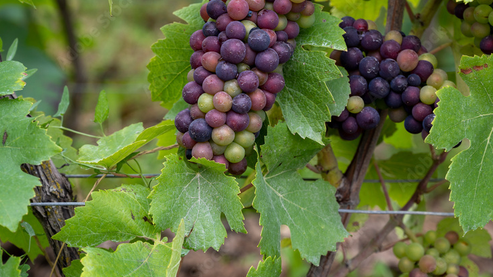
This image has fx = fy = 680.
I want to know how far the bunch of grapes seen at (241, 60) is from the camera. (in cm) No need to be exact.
41 centimeters
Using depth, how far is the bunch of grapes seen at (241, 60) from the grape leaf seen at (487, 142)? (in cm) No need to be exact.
17 centimeters
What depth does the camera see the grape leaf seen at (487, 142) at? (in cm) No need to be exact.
44 centimeters
